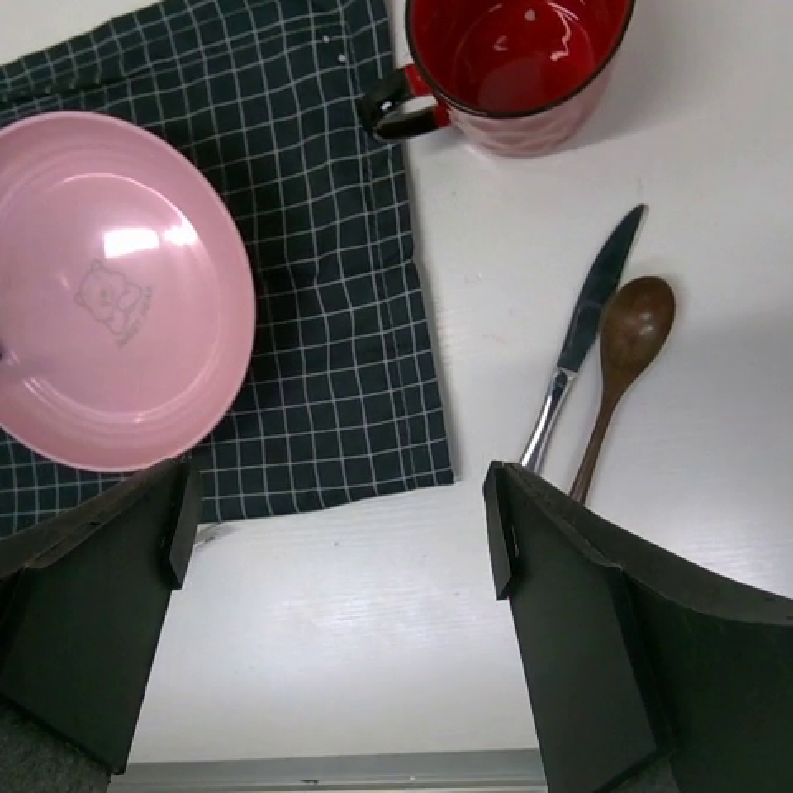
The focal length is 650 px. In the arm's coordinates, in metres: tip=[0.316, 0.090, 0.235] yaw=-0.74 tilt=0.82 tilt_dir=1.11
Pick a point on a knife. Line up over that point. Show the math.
Knife: at (605, 273)
Where the gripper would land: (471, 393)
Offset right in the picture ≈ 0.068 m
Offset up in the picture ≈ 0.063 m
Picture right, in the arm's axes = (cos(yaw), sin(yaw)) = (cos(-0.74), sin(-0.74)) = (0.738, -0.674)
Picture up, in the arm's axes = (-sin(yaw), cos(yaw)) = (0.674, 0.738)
Move = offset right × picture right + offset up × picture up = 0.068 × (0.738, -0.674) + 0.063 × (0.674, 0.738) = (0.093, 0.001) m
Target = tip + move = (0.316, 0.090) + (0.093, 0.001) = (0.409, 0.091) m
Distance to move = √(0.093² + 0.001²) = 0.093 m
Lined up already (within 0.02 m)? 0.093 ≥ 0.02, so no
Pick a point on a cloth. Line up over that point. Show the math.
Cloth: at (248, 83)
Where the gripper would land: (471, 393)
Offset right in the picture ≈ -0.127 m
Offset up in the picture ≈ 0.174 m
Picture right, in the arm's axes = (cos(yaw), sin(yaw)) = (cos(-0.74), sin(-0.74)) = (0.738, -0.674)
Picture up, in the arm's axes = (-sin(yaw), cos(yaw)) = (0.674, 0.738)
Move = offset right × picture right + offset up × picture up = -0.127 × (0.738, -0.674) + 0.174 × (0.674, 0.738) = (0.024, 0.214) m
Target = tip + move = (0.316, 0.090) + (0.024, 0.214) = (0.340, 0.304) m
Distance to move = √(0.024² + 0.214²) = 0.215 m
Lined up already (within 0.02 m)? 0.215 ≥ 0.02, so no
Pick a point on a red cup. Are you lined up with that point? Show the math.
Red cup: at (512, 70)
Where the gripper would land: (471, 393)
Offset right in the picture ≈ 0.020 m
Offset up in the picture ≈ 0.166 m
Picture right, in the arm's axes = (cos(yaw), sin(yaw)) = (cos(-0.74), sin(-0.74)) = (0.738, -0.674)
Picture up, in the arm's axes = (-sin(yaw), cos(yaw)) = (0.674, 0.738)
Move = offset right × picture right + offset up × picture up = 0.020 × (0.738, -0.674) + 0.166 × (0.674, 0.738) = (0.127, 0.109) m
Target = tip + move = (0.316, 0.090) + (0.127, 0.109) = (0.443, 0.199) m
Distance to move = √(0.127² + 0.109²) = 0.167 m
Lined up (within 0.02 m)? 0.167 ≥ 0.02, so no
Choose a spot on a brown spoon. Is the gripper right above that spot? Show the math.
Brown spoon: at (638, 314)
Where the gripper would land: (471, 393)
Offset right in the picture ≈ 0.083 m
Offset up in the picture ≈ 0.042 m
Picture right, in the arm's axes = (cos(yaw), sin(yaw)) = (cos(-0.74), sin(-0.74)) = (0.738, -0.674)
Picture up, in the arm's axes = (-sin(yaw), cos(yaw)) = (0.674, 0.738)
Move = offset right × picture right + offset up × picture up = 0.083 × (0.738, -0.674) + 0.042 × (0.674, 0.738) = (0.090, -0.025) m
Target = tip + move = (0.316, 0.090) + (0.090, -0.025) = (0.406, 0.065) m
Distance to move = √(0.090² + (-0.025)²) = 0.093 m
Lined up (within 0.02 m)? 0.093 ≥ 0.02, so no
